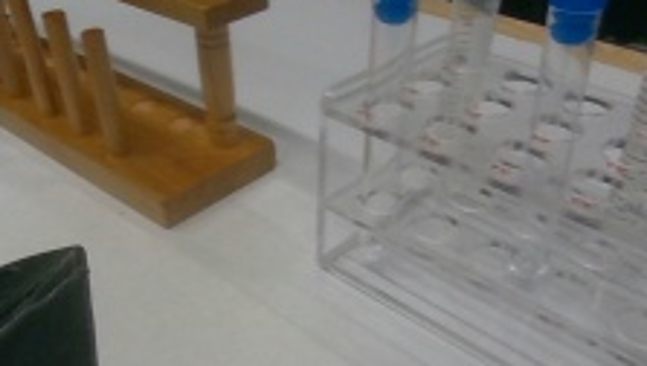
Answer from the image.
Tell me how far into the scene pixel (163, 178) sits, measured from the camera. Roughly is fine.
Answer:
~27 cm
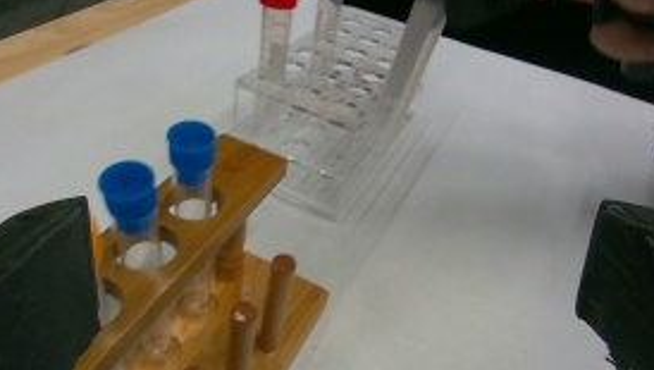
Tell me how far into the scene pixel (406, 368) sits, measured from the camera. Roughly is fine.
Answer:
~25 cm
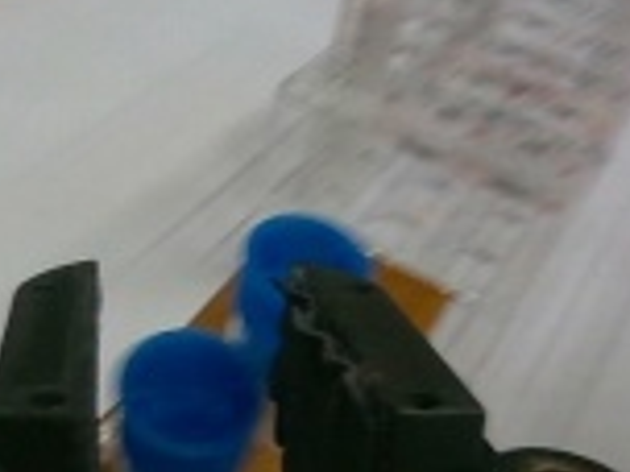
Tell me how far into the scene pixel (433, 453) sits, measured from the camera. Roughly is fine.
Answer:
~8 cm
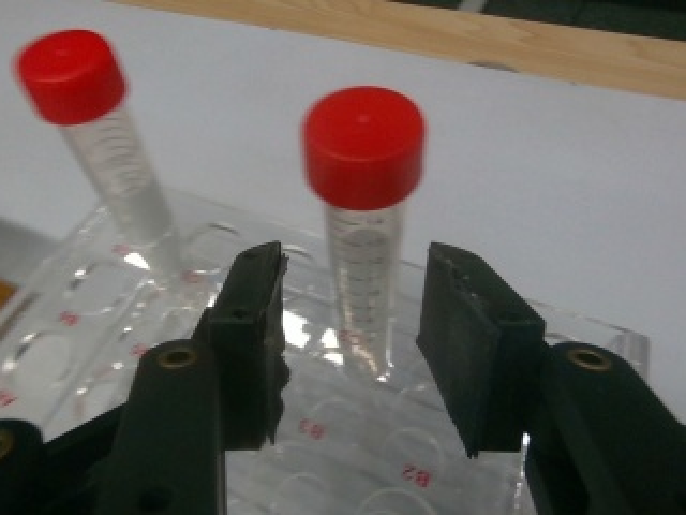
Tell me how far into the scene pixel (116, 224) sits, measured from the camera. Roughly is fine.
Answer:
~13 cm
